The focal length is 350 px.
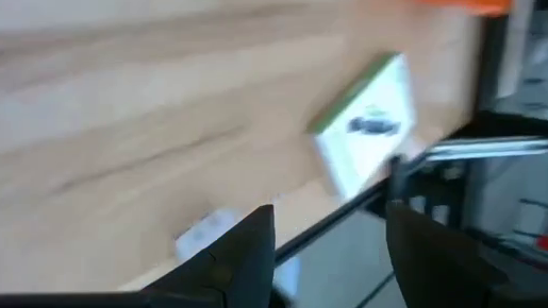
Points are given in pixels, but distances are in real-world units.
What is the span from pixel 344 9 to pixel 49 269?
0.816 feet

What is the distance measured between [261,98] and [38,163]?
0.127m

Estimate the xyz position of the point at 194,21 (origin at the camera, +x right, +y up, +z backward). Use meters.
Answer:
(-0.043, 0.071, -0.188)

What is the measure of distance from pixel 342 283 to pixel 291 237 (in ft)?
6.349

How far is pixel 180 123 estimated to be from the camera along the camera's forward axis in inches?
7.84

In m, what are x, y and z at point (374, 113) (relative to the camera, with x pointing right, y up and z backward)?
(0.087, 0.035, -0.293)

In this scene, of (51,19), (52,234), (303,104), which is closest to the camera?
(51,19)

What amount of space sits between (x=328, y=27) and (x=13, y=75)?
0.629 feet

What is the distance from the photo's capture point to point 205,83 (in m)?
0.203

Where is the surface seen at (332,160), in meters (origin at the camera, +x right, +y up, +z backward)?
(0.047, -0.006, -0.275)

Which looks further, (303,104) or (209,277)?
(303,104)

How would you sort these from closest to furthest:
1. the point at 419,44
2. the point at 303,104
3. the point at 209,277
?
the point at 209,277 < the point at 303,104 < the point at 419,44

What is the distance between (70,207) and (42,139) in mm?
36

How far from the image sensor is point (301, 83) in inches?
9.91

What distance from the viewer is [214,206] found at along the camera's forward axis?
230 mm

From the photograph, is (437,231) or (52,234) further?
(52,234)

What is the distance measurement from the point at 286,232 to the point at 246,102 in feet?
0.390

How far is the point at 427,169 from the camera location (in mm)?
565

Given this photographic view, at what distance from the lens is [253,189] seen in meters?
0.249

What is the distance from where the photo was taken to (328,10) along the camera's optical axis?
0.249 m

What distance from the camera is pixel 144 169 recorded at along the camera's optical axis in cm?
19.3

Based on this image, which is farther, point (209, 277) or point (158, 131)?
point (158, 131)

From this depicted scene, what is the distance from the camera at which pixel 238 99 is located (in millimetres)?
220
